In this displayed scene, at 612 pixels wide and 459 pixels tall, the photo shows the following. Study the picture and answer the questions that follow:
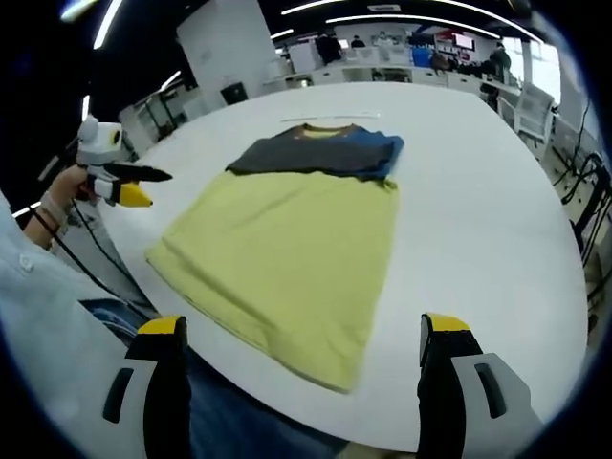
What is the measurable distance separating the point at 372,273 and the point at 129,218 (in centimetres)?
66.9

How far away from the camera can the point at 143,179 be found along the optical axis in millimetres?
279

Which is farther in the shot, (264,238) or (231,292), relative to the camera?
(264,238)

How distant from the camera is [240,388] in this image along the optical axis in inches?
5.31

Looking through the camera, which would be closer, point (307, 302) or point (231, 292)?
point (307, 302)

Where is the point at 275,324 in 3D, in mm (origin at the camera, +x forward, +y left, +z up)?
(167, 24, -86)

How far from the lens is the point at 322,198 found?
0.881 feet

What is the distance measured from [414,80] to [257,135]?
2.033 meters

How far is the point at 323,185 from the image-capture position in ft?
0.938

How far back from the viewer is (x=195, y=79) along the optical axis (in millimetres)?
2402

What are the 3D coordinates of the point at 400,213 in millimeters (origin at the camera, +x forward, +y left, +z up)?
(219, -115, 19)

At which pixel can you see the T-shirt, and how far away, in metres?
[287, 239], 0.236 metres

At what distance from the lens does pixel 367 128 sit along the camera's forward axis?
393 mm

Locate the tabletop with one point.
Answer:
[488, 239]

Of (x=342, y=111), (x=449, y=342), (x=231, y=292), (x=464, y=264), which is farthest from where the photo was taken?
(x=342, y=111)

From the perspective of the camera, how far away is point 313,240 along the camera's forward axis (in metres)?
0.225

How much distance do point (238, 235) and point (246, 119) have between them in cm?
68.5

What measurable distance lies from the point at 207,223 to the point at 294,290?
7.66 inches

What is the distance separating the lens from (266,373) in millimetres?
142
